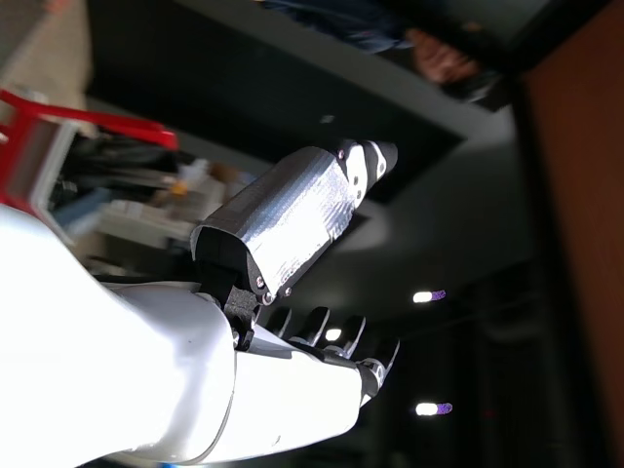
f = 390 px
Weighing the spot at (330, 88) against the spot at (486, 420) for camera distance, the nearer is the spot at (330, 88).
The distance from the camera to the spot at (49, 178) is 1.04 meters.
A straight line from the spot at (333, 298) to the spot at (330, 88) would be 2.87 meters long.
The depth of the spot at (138, 171) is 1.22 meters.
The image puts the spot at (109, 97) at a depth of 2.69 meters.
